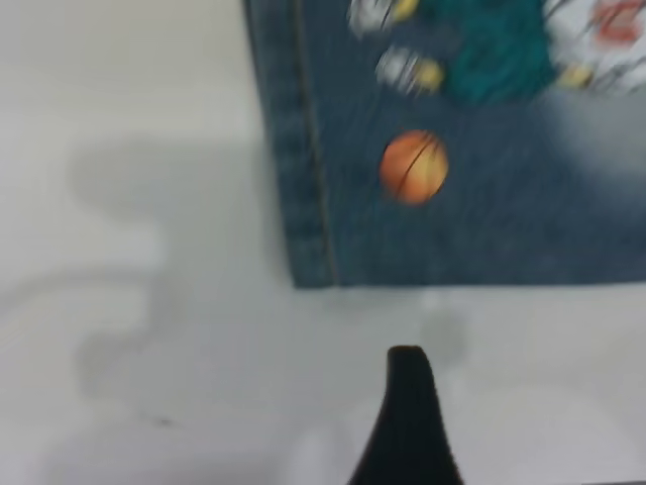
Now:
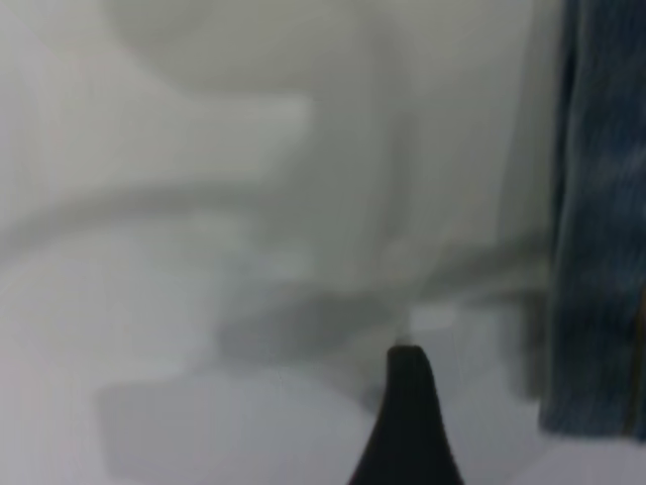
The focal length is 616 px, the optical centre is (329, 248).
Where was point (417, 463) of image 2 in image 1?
on the gripper
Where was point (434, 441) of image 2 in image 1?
on the gripper
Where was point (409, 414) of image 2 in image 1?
on the gripper
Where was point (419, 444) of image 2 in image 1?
on the gripper
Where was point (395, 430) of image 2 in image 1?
on the gripper
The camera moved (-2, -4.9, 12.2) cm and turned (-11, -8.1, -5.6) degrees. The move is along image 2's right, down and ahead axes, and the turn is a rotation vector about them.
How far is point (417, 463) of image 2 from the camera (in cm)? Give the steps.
In image 1: it moves with the camera, so can't triangulate
Depth by eye: about 8.5 cm
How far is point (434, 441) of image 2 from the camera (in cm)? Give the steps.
In image 1: it moves with the camera, so can't triangulate
Depth by eye: about 9.2 cm
